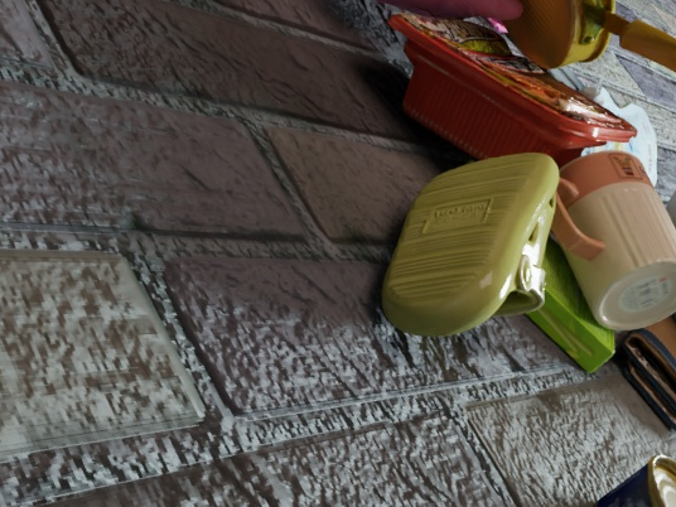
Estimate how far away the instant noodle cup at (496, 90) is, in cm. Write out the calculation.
Opposite edges: (387, 20), (583, 153)
True size ≈ 18.5 cm
Size in pixels = √((583 - 387)² + (153 - 20)²) = 237 px
Focal length ≈ 1160 px
Depth = focal length · true size / size in pixels = 1160 · 18.5 / 237 = 90.5 cm
